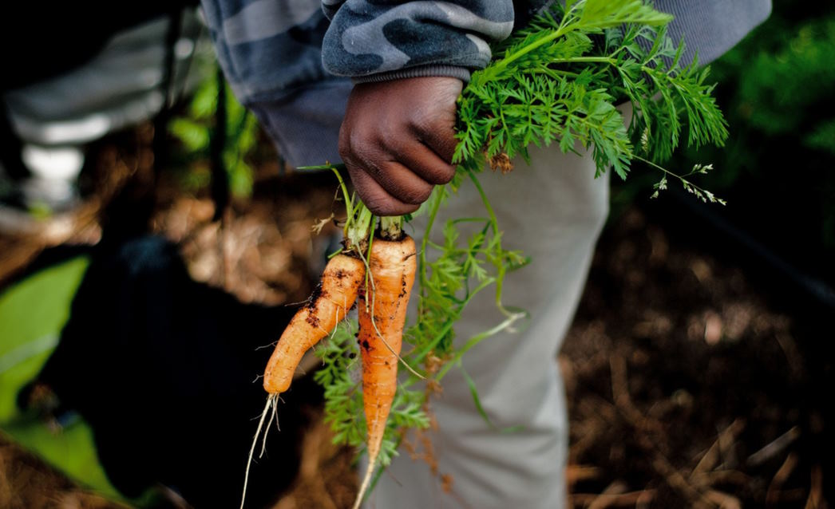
How far does the sweatshirt cuff lie from the point of view of this shot? Answer: 16.1 in
Give me the direct distance from the sweatshirt cuff seen at x=417, y=73 to point x=358, y=14. Answer: 1.8 in
The orange carrot seen at x=314, y=320 is less than 37 in from camera, true? Answer: yes
Which lies at the greater depth: point x=234, y=39 or point x=358, y=14? Answer: point x=234, y=39
